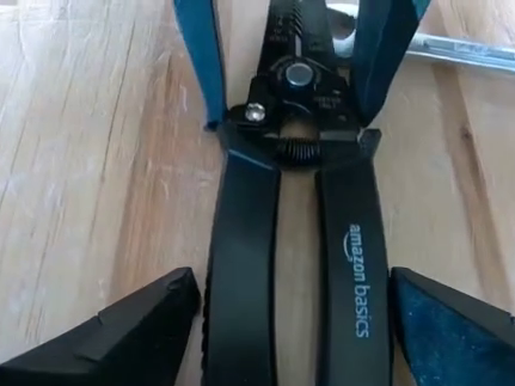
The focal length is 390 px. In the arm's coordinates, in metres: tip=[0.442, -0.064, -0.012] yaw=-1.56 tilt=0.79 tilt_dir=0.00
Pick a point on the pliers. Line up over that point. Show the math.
Pliers: at (351, 287)
Going straight down, the gripper lands at: (296, 286)
Gap right in the picture ≈ 0.013 m
Gap up in the picture ≈ -0.003 m
Picture right, in the arm's axes = (cos(yaw), sin(yaw)) = (cos(-1.56), sin(-1.56)) = (0.011, -1.000)
Picture up, in the arm's axes = (-sin(yaw), cos(yaw)) = (1.000, 0.011)
Move = gap right * picture right + gap up * picture up = 0.013 * (0.011, -1.000) + (-0.003) * (1.000, 0.011) = (-0.003, -0.013) m
Goal = tip + move = (0.442, -0.064) + (-0.003, -0.013) = (0.439, -0.077) m
Length of the move = sqrt((-0.003)^2 + (-0.013)^2) = 0.013 m
Lined up before the move (within 0.02 m)? 0.013 < 0.02, so yes
